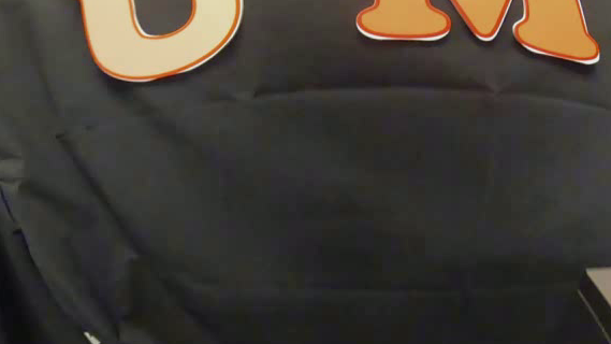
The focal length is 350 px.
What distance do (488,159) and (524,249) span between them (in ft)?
0.658

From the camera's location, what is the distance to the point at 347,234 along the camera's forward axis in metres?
0.545

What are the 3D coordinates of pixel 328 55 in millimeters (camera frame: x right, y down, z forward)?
(31, -192, 463)

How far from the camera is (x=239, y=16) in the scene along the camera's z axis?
1.498 feet

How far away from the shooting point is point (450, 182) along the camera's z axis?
49.3cm

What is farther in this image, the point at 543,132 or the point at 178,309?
the point at 178,309

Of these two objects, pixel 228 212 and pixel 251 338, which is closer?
pixel 228 212

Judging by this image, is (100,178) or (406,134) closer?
(406,134)

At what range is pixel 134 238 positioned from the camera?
619 mm

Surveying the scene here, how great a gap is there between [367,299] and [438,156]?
315 mm

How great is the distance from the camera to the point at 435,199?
1.659 ft

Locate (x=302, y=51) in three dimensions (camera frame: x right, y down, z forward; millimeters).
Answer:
(-3, -200, 466)

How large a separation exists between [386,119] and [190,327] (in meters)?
0.637

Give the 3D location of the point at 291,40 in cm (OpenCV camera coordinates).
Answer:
(-1.8, -21.9, 46.1)

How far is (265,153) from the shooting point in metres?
0.524

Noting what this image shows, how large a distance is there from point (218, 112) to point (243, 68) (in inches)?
3.40

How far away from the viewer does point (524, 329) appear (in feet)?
1.775

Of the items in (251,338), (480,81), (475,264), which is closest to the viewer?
(480,81)

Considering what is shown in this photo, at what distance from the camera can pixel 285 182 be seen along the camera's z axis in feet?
1.754

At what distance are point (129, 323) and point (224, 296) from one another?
0.287m

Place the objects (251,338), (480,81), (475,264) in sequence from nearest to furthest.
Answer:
(480,81), (475,264), (251,338)

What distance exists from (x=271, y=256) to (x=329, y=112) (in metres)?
0.294

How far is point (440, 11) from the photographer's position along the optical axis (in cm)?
41.3
